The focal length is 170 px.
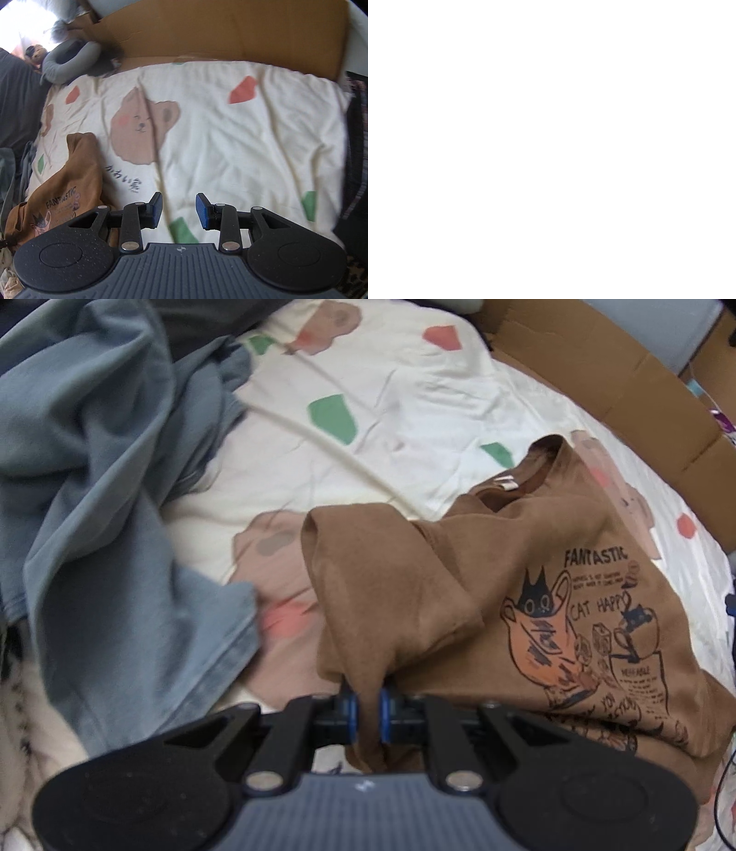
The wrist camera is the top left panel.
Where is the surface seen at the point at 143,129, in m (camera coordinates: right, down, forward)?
(-0.081, -0.050, 0.327)

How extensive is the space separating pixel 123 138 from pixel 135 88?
15.5cm

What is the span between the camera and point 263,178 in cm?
21.2

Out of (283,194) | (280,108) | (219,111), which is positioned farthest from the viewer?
(219,111)

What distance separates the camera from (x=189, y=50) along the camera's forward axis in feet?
1.362

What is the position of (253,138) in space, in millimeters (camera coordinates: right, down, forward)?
(105, -26, 242)

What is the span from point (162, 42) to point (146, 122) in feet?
0.993

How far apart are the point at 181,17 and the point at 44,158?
0.597 metres

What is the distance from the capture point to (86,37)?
0.515 metres

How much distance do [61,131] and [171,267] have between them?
0.591m

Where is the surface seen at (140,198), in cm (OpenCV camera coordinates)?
(-7.0, 6.9, 25.9)

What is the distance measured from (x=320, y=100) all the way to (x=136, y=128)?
1.171 feet

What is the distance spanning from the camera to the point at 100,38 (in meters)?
0.514

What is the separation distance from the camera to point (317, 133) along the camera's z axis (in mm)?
203

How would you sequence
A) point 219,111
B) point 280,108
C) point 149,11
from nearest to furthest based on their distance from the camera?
point 280,108 < point 219,111 < point 149,11

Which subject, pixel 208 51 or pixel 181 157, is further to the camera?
pixel 208 51

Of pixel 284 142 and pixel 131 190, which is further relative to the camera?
pixel 131 190

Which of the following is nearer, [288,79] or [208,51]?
[288,79]

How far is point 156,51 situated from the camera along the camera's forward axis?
19.12 inches

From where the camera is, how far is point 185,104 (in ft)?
1.054

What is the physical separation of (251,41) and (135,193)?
0.375m

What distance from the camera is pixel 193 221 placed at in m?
0.218

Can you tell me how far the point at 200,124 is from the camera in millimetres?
287
